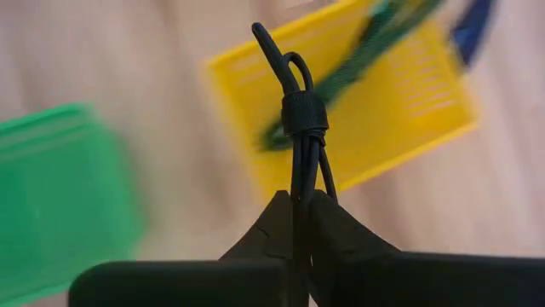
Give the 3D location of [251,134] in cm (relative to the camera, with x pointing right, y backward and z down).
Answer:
(-1.6, -22.4, -1.7)

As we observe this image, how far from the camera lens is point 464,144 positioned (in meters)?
0.24

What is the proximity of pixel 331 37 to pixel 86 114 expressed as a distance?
0.600 feet

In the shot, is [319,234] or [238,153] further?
[238,153]

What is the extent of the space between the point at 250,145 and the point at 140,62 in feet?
0.38

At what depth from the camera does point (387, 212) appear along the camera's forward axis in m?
0.23

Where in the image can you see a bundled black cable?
(300, 128)

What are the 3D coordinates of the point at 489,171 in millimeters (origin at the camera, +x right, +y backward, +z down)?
(190, -238, 14)

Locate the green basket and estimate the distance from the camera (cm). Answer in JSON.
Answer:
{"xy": [51, 196], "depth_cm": 22.7}

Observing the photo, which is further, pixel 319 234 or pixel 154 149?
pixel 154 149

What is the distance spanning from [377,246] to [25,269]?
286 mm

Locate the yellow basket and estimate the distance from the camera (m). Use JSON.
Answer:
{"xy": [366, 111], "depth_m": 0.232}

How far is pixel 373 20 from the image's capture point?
0.22 meters

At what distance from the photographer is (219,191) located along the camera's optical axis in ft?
0.76

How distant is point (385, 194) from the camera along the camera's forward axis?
0.23 m

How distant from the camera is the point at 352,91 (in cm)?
23.1

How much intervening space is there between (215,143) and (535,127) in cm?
27.9

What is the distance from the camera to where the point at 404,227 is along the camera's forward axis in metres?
0.24

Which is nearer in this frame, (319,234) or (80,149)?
(319,234)

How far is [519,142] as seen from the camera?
23.9 centimetres
